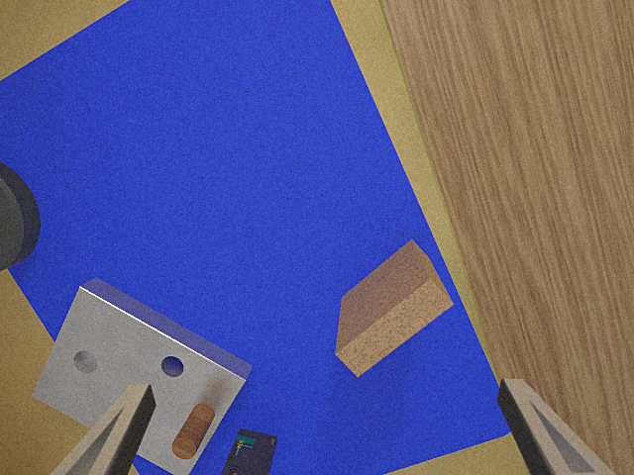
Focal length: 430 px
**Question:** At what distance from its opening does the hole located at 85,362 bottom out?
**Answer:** 7 millimetres

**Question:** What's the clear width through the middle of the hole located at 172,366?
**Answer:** 18 millimetres

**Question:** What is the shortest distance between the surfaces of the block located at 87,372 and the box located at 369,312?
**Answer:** 94 millimetres

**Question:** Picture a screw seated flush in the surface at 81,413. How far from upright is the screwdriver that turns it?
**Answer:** 0 deg

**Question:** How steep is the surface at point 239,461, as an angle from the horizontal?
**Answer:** 90 deg

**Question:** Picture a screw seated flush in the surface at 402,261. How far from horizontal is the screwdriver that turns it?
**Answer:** 0 deg

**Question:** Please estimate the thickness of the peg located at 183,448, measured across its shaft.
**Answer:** 18 millimetres

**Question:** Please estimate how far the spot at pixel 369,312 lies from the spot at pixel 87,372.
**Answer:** 236 millimetres

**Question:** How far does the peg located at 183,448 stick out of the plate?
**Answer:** 39 millimetres

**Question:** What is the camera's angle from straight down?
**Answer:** 15 deg

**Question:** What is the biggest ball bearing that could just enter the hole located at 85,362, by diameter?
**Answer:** 20 millimetres

